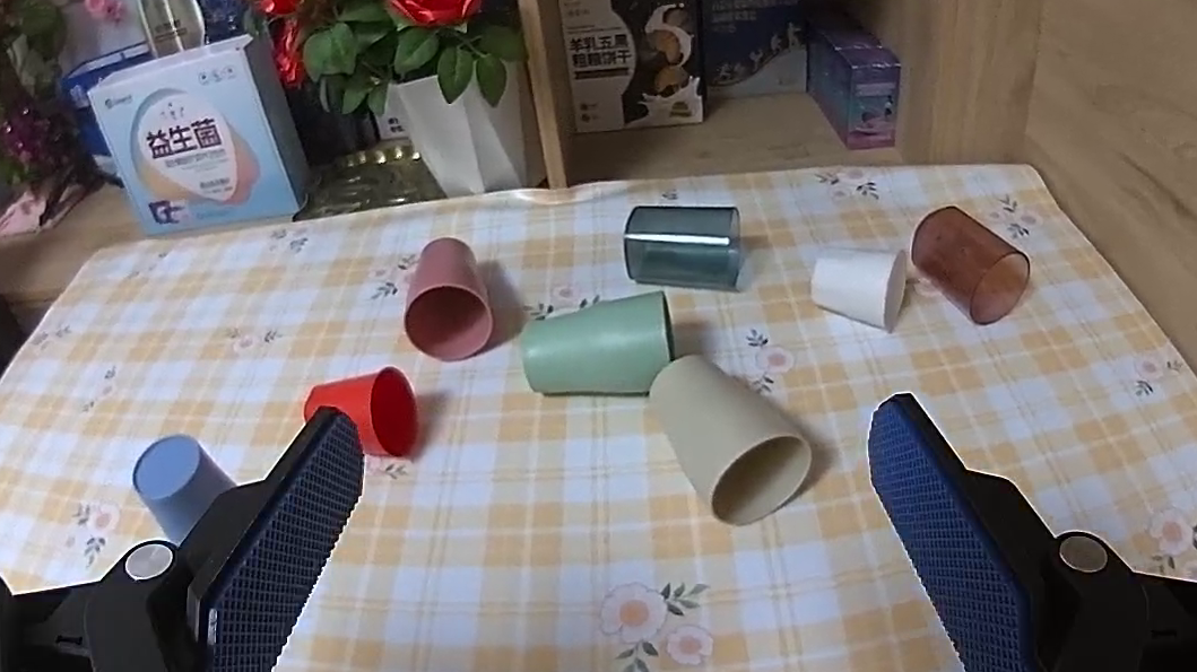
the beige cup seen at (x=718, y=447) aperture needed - 6.5 centimeters
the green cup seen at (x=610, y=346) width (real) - 6.4 centimeters
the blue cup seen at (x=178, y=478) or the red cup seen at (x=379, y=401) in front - The blue cup
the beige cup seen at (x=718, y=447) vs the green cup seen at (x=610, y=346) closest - The beige cup
